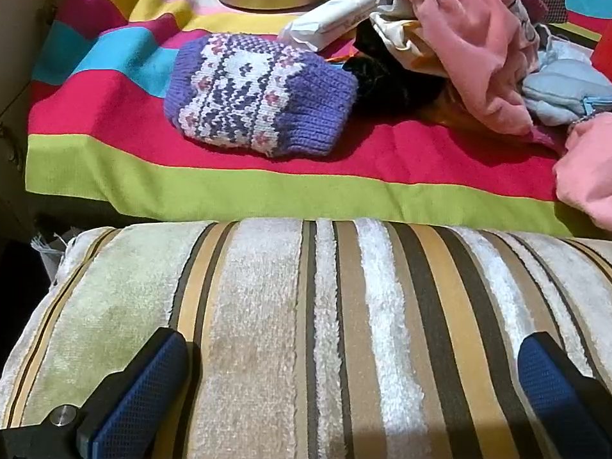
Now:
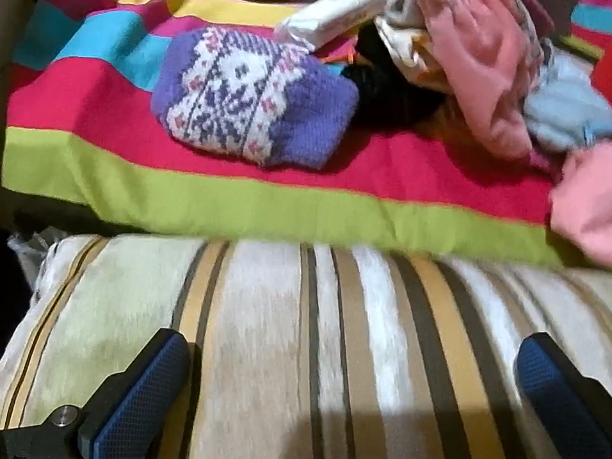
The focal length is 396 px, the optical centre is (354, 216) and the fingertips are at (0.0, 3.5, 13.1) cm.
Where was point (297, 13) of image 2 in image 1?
[299, 18]
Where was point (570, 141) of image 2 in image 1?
[570, 115]
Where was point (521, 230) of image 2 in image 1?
[530, 206]
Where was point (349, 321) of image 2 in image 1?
[346, 284]
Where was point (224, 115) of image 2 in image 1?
[232, 111]
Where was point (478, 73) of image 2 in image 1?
[467, 52]
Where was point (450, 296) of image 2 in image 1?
[449, 256]
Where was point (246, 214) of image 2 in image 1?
[257, 202]
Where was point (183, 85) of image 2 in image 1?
[192, 87]
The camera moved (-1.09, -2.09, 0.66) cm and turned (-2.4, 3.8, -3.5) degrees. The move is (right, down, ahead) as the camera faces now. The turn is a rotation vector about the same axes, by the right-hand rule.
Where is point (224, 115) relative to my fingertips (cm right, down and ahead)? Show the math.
Same point in image 1: (232, 111)
Lens distortion: small
Corrected for the turn = (232, 111) rotated by (2.4, -3.8, 3.5) degrees = (208, 82)
Shift in y = 82 - 115 = -33 px
Pixels from centre = 82 - 216 = -134 px
Depth = (focal length × move down - pixels from centre × move ahead) / shift = (396 × (-2.09) - (-134) × 0.66) / (-33) = (-827.64 - (-88.44)) / (-33) = -739.2 / (-33) = 22.4 cm
Right of the camera ≈ -7.8 cm
Down from the camera ≈ -6.0 cm
Offset = (right, down, depth) - fingertips = (-7.8, -6.0, 22.4) - (0.0, 3.5, 13.1) = (-7.8, -9.5, 9.3) cm
Between the fingers? no
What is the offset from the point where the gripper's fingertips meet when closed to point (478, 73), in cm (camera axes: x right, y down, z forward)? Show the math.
Same point in image 1: (467, 52)
Lens distortion: too large to triangulate
Estimated depth ≈ 20.9 cm
Right of the camera ≈ 7.1 cm
Down from the camera ≈ -8.2 cm
Offset = (right, down, depth) - fingertips = (7.1, -8.2, 20.9) - (0.0, 3.5, 13.1) = (7.1, -11.7, 7.8) cm
Between the fingers? no
